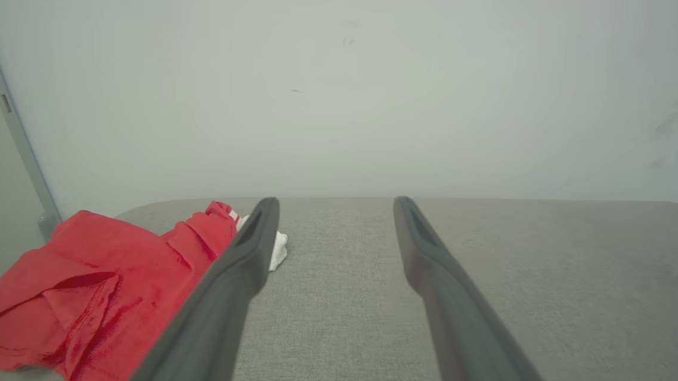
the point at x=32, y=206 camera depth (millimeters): 653
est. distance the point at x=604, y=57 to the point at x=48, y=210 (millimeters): 1293
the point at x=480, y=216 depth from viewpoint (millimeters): 431
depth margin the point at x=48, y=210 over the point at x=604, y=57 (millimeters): 138
